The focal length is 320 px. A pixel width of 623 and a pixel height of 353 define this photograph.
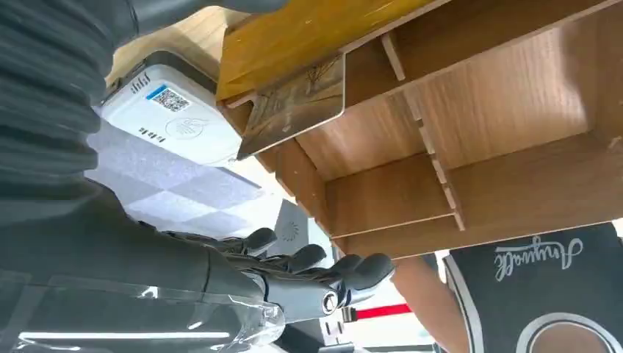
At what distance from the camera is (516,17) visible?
0.14 m

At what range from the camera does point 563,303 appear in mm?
635

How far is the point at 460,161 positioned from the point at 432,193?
0.138 feet

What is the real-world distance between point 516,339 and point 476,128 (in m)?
0.61

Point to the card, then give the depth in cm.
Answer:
[293, 107], 14.4 cm

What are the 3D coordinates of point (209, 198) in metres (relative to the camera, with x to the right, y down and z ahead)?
(-0.751, 0.142, 2.335)

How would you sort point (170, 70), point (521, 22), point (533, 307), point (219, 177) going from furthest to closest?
point (219, 177), point (533, 307), point (170, 70), point (521, 22)

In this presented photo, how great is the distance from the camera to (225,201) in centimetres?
240.9

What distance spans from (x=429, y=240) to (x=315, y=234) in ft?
3.96

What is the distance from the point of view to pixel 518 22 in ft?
0.46

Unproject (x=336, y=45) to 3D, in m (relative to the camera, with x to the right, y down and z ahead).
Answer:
(0.012, -0.064, 0.152)

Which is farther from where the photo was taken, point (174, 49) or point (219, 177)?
point (219, 177)

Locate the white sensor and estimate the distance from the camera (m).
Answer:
(173, 110), 0.246 m

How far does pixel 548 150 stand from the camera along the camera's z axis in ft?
0.74

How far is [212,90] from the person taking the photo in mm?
248

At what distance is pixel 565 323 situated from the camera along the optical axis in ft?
2.03

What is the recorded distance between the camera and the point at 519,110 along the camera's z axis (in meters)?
0.21

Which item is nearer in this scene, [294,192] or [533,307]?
[294,192]

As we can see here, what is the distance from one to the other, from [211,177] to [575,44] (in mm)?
2015
